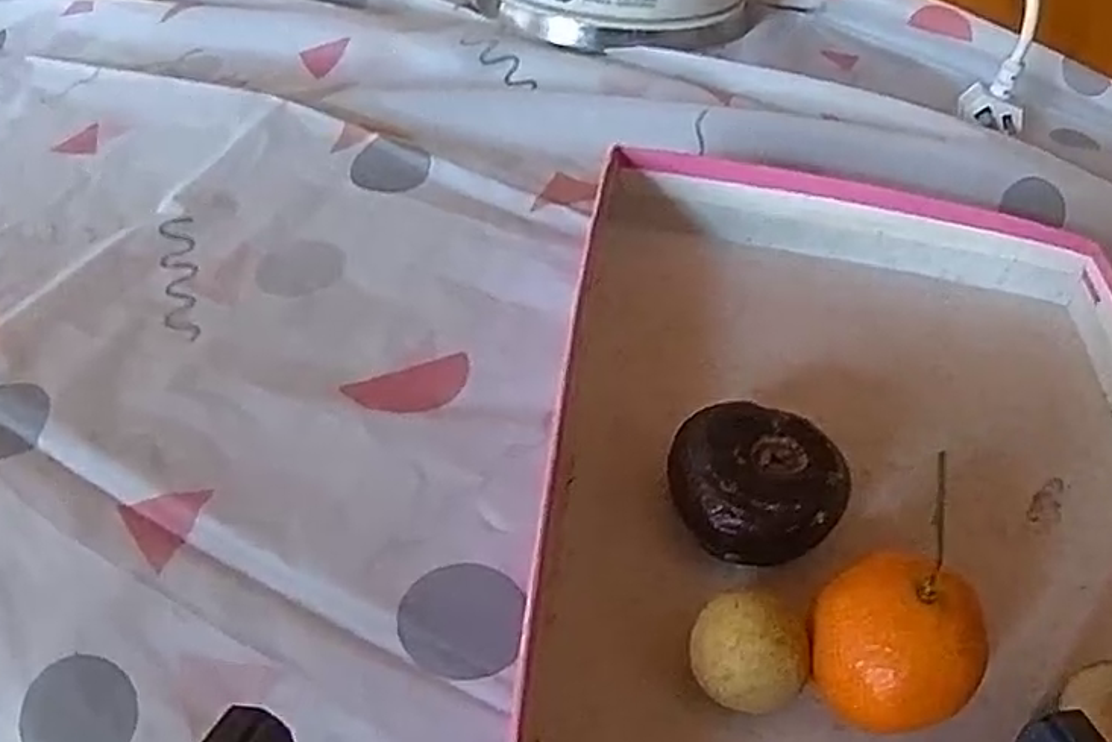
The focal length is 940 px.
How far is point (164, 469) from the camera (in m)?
0.224
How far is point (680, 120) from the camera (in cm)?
36.3
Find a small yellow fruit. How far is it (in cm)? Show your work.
Location: (748, 648)
Opposite edges: (749, 589), (749, 712)
Size in the image = 712 - 589 = 123 px
Physical size ≈ 2.6 cm
Depth = focal length * physical size / size in the image = 940 * 2.6 / 123 = 19.9 cm
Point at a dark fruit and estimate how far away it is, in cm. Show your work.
Location: (756, 477)
Opposite edges: (706, 409), (806, 549)
Size in the image = sqrt((806 - 706)^2 + (549 - 409)^2) = 172 px
Physical size ≈ 4.3 cm
Depth = focal length * physical size / size in the image = 940 * 4.3 / 172 = 23.5 cm
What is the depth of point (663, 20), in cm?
43.6
